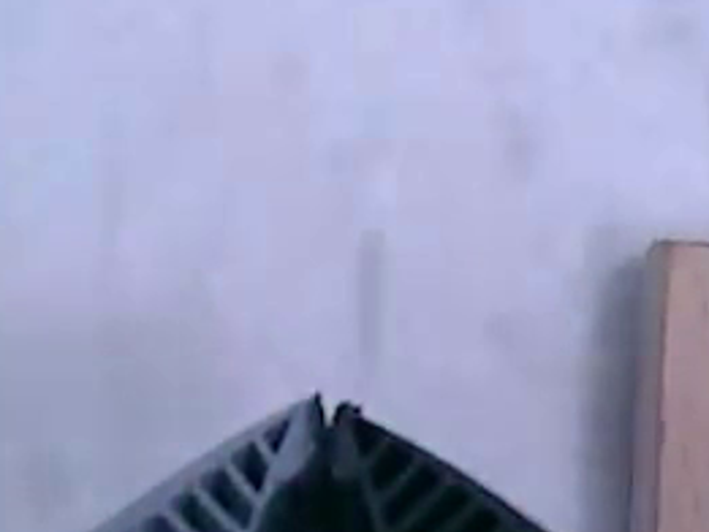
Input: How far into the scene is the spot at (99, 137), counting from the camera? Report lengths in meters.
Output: 0.147
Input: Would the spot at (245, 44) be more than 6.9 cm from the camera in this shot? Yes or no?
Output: yes
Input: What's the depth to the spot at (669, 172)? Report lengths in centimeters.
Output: 15.2
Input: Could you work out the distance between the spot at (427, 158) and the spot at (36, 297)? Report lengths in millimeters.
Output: 49
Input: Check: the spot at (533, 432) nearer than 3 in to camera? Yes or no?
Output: no
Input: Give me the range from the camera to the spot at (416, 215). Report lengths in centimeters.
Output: 14.9
